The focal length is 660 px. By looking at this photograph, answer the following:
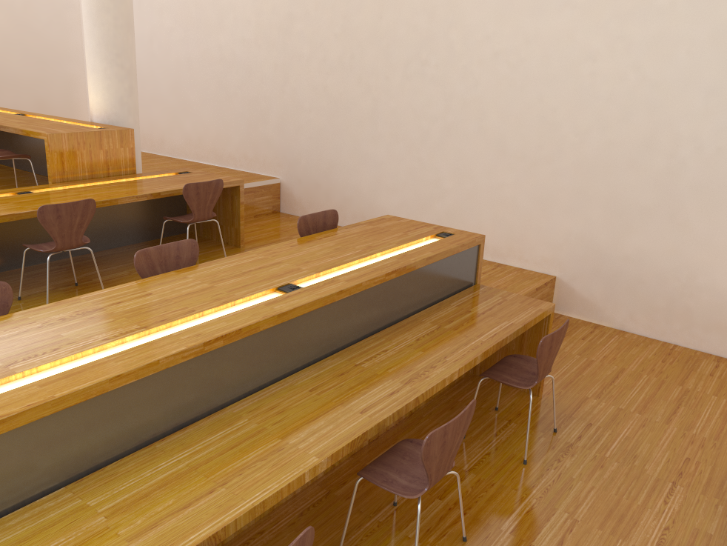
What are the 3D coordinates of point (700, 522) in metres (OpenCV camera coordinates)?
(1.54, 1.14, 3.01)

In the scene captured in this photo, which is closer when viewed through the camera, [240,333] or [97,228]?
[240,333]

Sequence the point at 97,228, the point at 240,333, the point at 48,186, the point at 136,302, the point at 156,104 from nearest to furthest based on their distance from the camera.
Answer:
the point at 240,333, the point at 136,302, the point at 48,186, the point at 97,228, the point at 156,104

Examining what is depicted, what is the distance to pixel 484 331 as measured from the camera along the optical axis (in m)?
3.47

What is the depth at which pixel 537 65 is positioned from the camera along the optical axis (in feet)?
16.9

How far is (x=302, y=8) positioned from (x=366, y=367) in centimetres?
460

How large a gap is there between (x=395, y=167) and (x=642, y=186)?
2217 mm

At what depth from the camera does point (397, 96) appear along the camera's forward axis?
5.98 meters

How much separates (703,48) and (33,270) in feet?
16.6

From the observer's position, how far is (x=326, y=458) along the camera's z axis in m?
2.30

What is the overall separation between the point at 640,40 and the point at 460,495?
3589 mm

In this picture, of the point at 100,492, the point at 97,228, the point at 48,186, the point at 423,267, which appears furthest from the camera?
the point at 97,228

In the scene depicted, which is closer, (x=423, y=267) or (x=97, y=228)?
(x=423, y=267)

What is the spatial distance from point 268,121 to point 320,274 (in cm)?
415

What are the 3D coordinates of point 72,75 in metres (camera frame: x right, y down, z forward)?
(-3.89, -2.64, 8.75)

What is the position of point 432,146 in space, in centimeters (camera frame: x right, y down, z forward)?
(62, -113, 588)

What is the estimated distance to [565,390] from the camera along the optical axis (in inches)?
164

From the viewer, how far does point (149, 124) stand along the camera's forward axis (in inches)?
325

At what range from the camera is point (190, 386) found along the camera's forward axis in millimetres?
2441

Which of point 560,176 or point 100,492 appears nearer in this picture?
point 100,492

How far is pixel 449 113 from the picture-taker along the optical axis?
5.71m

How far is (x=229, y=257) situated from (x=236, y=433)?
49.1 inches

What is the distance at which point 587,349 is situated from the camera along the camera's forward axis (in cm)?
481
